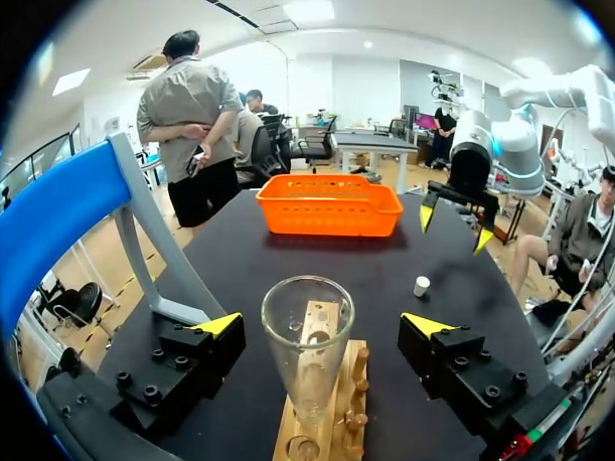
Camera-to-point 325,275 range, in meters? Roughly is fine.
It's roughly 0.3 metres from the lens.
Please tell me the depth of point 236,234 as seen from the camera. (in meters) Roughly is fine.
Estimated at 0.5 metres.
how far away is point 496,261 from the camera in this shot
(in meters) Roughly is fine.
The depth is 1.3 metres.
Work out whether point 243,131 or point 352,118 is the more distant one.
My answer is point 352,118.
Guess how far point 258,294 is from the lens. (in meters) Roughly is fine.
It's about 0.3 metres away.
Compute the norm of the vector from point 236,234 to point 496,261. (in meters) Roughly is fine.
It comes to 2.1 metres.
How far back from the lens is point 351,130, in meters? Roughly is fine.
Approximately 3.1 metres.
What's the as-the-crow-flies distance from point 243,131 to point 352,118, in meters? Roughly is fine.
Roughly 3.8 metres.
